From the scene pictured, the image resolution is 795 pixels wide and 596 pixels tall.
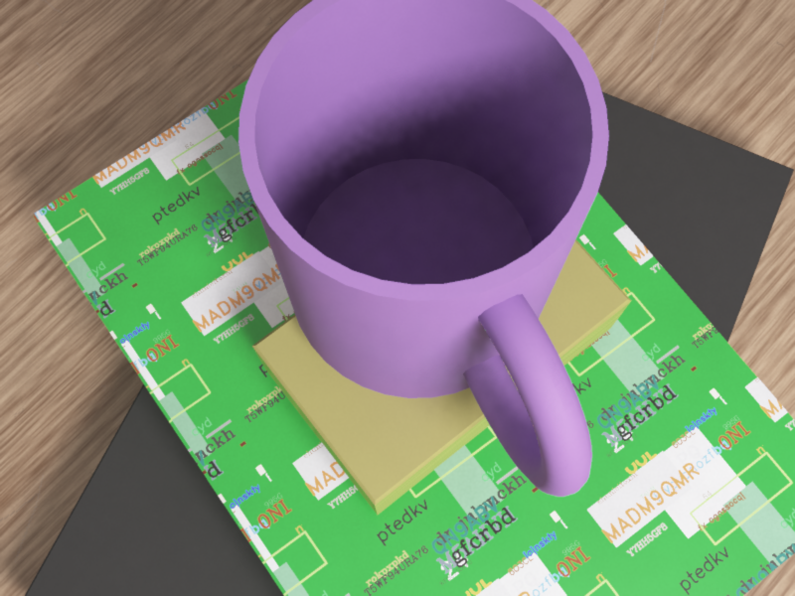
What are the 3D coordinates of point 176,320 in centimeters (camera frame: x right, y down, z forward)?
(-6.6, 0.7, 29.0)

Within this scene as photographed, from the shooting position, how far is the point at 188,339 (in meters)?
0.288

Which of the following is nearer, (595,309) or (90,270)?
(595,309)

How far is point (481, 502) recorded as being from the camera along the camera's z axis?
0.897 feet

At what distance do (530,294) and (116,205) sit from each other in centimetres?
15.9

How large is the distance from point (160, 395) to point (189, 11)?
176 millimetres

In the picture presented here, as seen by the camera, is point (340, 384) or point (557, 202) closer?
point (557, 202)

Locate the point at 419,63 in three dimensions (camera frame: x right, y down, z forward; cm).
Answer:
(0.5, -5.4, 22.2)

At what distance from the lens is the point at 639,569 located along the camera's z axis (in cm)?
26.8

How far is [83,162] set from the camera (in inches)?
14.42

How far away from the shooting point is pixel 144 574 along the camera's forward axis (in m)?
0.295

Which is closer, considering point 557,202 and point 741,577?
point 557,202

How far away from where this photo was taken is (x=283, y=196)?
8.89 inches

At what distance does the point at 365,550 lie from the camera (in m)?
0.269

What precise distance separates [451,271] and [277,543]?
0.294ft

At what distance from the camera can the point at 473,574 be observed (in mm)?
267

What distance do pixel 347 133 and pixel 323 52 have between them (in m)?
0.041
